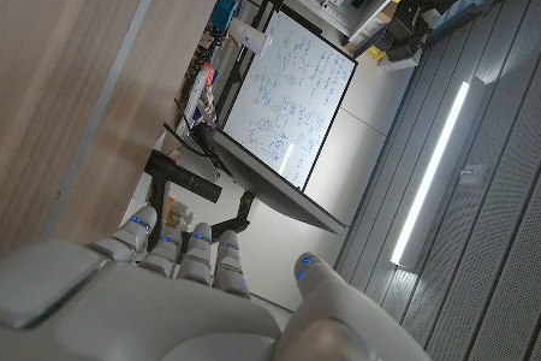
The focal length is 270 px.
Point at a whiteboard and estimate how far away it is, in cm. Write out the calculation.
Pixel: (297, 77)
Endpoints: (245, 81), (332, 119)
Size in pixels = √((332 − 245)² + (119 − 81)²) = 95 px
Physical size ≈ 75.1 cm
Distance from the camera = focal length × physical size / size in pixels = 270 × 75.1 / 95 = 213.4 cm
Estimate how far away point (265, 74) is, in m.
2.028
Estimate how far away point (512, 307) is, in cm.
118.6
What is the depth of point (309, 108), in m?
2.118
